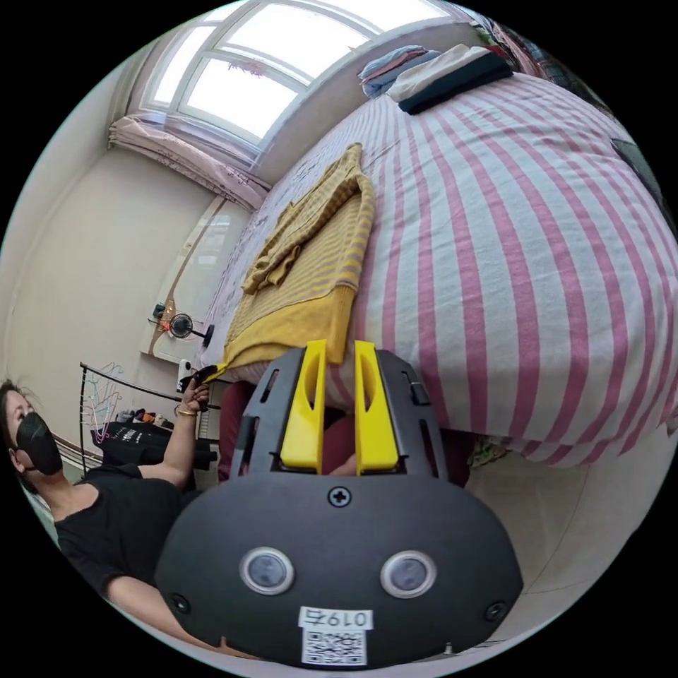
Is the surface at (486, 278) out past 3 in from the camera? Reply YES or NO.
YES
Let me know whether the surface at (381, 431) is farther from the camera than 2 in. Reply YES or NO.
YES
How far does the camera sit from the surface at (447, 325)? Reply in plain English.
Roughly 5.7 in.
From the camera, how far is the surface at (389, 419)? Reply in plain English.
2.9 in or so.
How much distance separates the camera from the surface at (276, 266)? Reply in plain English.
The camera is 20.1 in from the surface at (276, 266).
For the log: distance between the surface at (389, 419) and the surface at (447, 224)? Reply in plain English.
Roughly 7.6 in in a straight line.
What's the camera's distance to the surface at (193, 342)? Reply in plain English.
Maybe 65.9 in.
